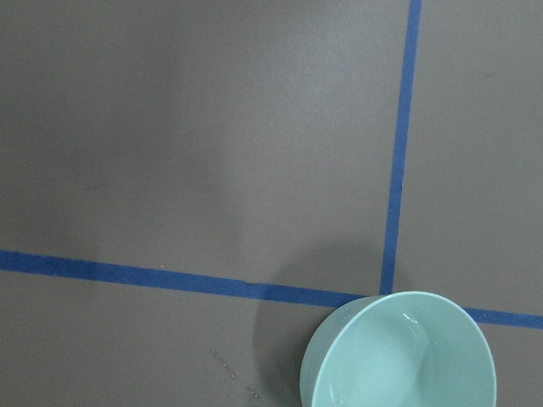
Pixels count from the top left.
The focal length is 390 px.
Operator: Estimate how far from the lens the surface at x=442, y=335 is. (Unit: cm)
Robot: ~25.0 cm
Operator: Of the surface at x=310, y=128 and the surface at x=55, y=164, which is a longer way from the camera?
Robot: the surface at x=310, y=128
Operator: Need the closer of the surface at x=57, y=122 and the surface at x=276, y=209 to the camera.
Robot: the surface at x=57, y=122
